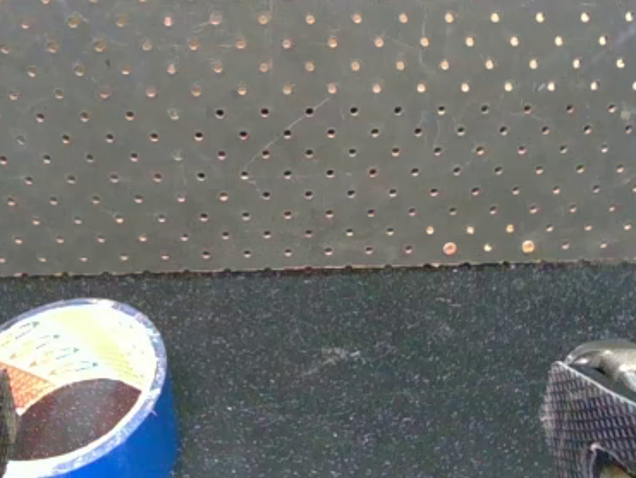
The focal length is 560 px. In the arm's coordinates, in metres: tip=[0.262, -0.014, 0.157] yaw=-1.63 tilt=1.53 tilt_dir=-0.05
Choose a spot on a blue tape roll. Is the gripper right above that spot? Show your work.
Blue tape roll: at (69, 394)
Going straight down, the gripper lands: below the picture
Error right in the picture: about -0.109 m
Error up in the picture: about 0.122 m
Picture right, in the arm's axes = (cos(yaw), sin(yaw)) = (cos(-1.63), sin(-1.63)) = (-0.059, -0.998)
Picture up, in the arm's axes = (-sin(yaw), cos(yaw)) = (0.998, -0.059)
Move = error right * picture right + error up * picture up = -0.109 * (-0.059, -0.998) + 0.122 * (0.998, -0.059) = (0.128, 0.102) m
New position = tip + move = (0.262, -0.014) + (0.128, 0.102) = (0.390, 0.088) m
Distance to move = sqrt(0.128^2 + 0.102^2) = 0.164 m
Lined up (within 0.02 m)? 0.164 >= 0.02, so no
